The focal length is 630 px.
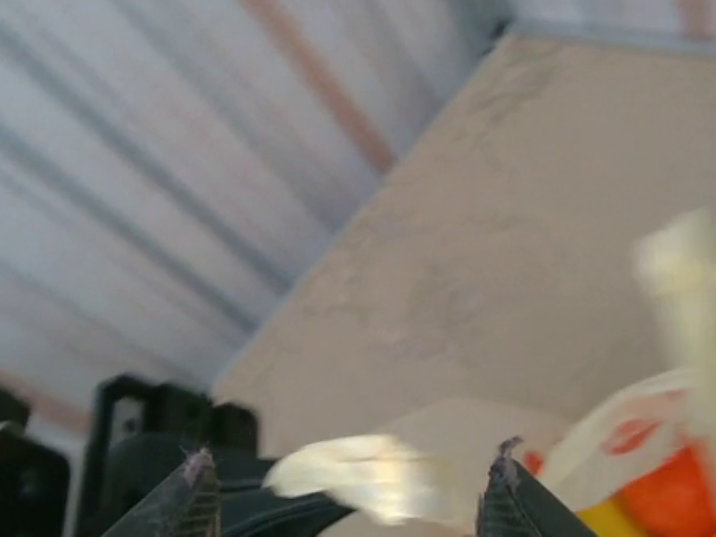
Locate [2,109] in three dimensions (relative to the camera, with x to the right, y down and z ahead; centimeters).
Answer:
(-34.9, -15.6, 61.0)

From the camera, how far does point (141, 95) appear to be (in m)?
0.683

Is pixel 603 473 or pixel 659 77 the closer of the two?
pixel 603 473

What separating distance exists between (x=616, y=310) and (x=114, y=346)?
573 mm

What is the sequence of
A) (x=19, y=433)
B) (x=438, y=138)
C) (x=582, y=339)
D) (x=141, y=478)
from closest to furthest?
(x=19, y=433) < (x=141, y=478) < (x=582, y=339) < (x=438, y=138)

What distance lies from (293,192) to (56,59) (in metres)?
0.324

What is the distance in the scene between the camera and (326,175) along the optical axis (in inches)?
33.88

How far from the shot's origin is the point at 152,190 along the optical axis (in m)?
0.728

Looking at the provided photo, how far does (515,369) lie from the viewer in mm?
578

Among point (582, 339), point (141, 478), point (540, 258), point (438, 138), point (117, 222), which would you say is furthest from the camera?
point (438, 138)

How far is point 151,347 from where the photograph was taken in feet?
2.622

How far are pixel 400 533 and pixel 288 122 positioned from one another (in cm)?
50.2

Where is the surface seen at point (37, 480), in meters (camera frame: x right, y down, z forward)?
(-0.088, 0.058, 0.170)

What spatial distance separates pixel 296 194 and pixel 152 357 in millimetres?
284

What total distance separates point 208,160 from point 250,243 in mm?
128

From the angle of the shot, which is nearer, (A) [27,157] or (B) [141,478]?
(B) [141,478]

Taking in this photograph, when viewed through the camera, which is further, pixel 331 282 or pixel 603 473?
pixel 331 282

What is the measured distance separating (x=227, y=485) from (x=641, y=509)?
328 mm

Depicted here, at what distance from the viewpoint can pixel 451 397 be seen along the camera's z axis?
0.598m

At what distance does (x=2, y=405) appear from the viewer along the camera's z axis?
0.590 feet

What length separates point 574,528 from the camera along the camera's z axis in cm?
7.7

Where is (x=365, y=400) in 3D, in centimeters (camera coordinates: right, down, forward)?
(0.7, 13.6, 64.8)

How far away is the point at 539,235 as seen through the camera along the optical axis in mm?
646
